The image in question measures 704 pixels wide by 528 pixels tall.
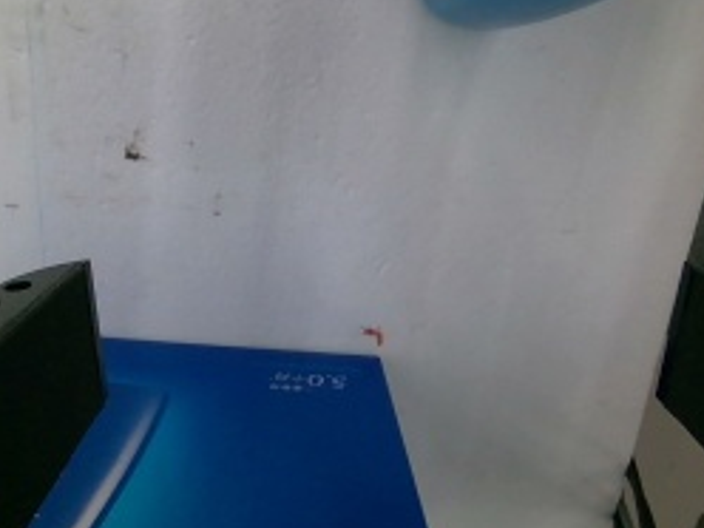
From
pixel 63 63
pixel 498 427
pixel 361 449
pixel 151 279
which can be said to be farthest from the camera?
pixel 498 427

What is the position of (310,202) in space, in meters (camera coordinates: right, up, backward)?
(-0.018, 0.027, -0.270)

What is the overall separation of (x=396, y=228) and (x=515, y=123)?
0.068m

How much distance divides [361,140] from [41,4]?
13.8 centimetres

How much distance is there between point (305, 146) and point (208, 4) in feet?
0.221

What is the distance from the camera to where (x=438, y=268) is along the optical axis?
28.6 centimetres

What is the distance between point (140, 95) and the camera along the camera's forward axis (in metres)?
0.250

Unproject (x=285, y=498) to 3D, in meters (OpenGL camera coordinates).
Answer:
(-0.021, -0.074, -0.192)

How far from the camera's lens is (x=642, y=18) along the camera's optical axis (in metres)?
0.262

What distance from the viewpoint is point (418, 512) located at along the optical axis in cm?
19.3

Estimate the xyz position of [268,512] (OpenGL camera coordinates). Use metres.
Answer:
(-0.026, -0.076, -0.185)

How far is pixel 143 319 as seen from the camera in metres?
0.279

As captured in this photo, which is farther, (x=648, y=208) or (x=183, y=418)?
(x=648, y=208)

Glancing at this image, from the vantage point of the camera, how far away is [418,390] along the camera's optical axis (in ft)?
0.997

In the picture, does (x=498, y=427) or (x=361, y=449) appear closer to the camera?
(x=361, y=449)

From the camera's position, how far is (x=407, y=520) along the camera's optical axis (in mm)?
189

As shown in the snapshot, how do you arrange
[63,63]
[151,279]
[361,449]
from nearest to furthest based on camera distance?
[361,449] < [63,63] < [151,279]

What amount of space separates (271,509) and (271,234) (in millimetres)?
124

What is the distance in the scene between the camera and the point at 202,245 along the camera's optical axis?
0.272 m

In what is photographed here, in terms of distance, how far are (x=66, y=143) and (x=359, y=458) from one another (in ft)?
0.571

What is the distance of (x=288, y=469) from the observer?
205 mm

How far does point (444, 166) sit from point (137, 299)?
0.491 feet

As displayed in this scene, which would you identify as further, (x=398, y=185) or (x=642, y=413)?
(x=642, y=413)
